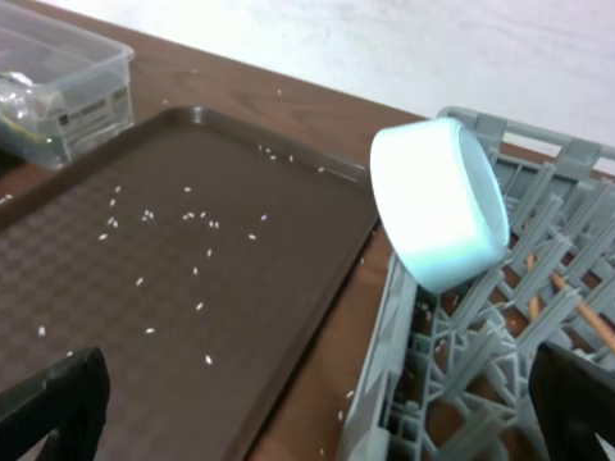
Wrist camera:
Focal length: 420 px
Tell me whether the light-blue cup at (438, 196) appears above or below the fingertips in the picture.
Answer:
Above
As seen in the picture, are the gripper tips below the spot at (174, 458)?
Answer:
No
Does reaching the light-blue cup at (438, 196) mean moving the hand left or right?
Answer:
Right
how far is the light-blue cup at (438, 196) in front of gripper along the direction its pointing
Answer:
0.146 m
